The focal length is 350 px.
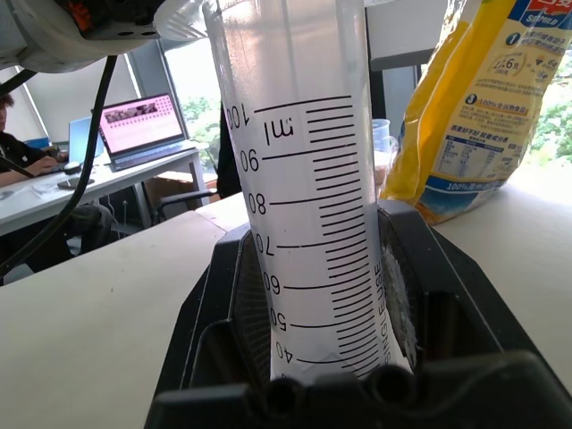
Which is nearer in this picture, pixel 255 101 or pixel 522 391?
pixel 522 391

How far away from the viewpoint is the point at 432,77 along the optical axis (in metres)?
0.33

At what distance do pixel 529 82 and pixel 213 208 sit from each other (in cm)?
42.6

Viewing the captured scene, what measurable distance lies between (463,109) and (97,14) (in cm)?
29.7

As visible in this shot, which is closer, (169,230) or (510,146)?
(510,146)

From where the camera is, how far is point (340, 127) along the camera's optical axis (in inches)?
2.88

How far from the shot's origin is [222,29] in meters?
0.07

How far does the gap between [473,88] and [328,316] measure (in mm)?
299

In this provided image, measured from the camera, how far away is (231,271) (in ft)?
0.24

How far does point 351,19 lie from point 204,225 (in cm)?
45.2

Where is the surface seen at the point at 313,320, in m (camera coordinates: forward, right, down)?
(0.083, 0.007, 0.025)

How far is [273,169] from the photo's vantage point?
0.07 m

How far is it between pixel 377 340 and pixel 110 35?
0.513ft

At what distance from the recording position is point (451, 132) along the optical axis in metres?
0.33

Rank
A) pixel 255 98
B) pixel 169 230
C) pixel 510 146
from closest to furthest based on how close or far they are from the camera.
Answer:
pixel 255 98 < pixel 510 146 < pixel 169 230

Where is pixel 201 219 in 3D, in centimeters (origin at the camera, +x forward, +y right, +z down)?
(52.5, -11.9, 0.8)

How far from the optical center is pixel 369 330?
0.09m

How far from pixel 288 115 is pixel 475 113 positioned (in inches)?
12.15

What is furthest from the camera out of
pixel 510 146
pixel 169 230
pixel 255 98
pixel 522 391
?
pixel 169 230

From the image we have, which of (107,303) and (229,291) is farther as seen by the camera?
(107,303)

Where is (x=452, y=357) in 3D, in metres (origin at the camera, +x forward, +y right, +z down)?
(0.069, 0.034, 0.029)

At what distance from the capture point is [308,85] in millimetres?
71

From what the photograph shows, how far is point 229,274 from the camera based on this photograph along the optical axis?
0.07 meters
